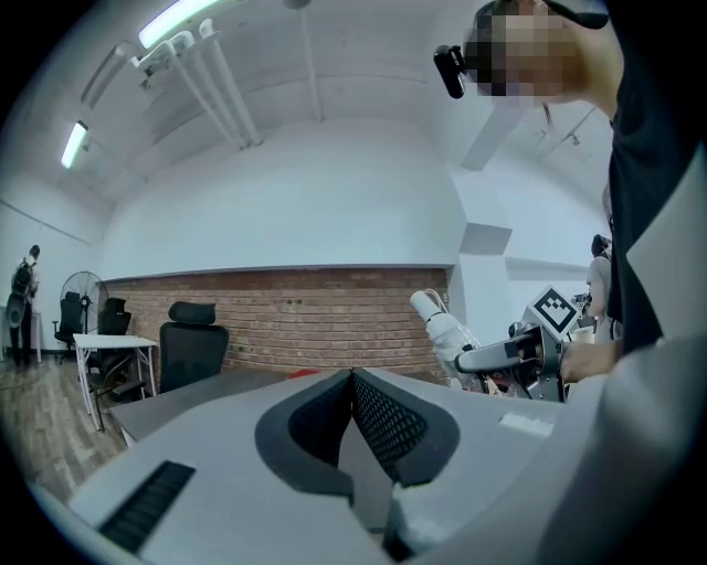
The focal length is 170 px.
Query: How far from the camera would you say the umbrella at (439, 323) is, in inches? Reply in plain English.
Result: From the viewpoint of this photo, the umbrella at (439, 323) is 9.5 inches away.
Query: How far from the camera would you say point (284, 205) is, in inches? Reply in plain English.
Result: From the viewpoint of this photo, point (284, 205) is 45.8 inches away.
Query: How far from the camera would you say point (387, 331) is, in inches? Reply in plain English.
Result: From the viewpoint of this photo, point (387, 331) is 43.8 inches away.
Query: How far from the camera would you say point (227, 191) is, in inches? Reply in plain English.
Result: From the viewpoint of this photo, point (227, 191) is 48.4 inches away.
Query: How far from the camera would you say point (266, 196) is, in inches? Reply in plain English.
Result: From the viewpoint of this photo, point (266, 196) is 46.8 inches away.
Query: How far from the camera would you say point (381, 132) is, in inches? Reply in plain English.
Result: From the viewpoint of this photo, point (381, 132) is 52.4 inches away.
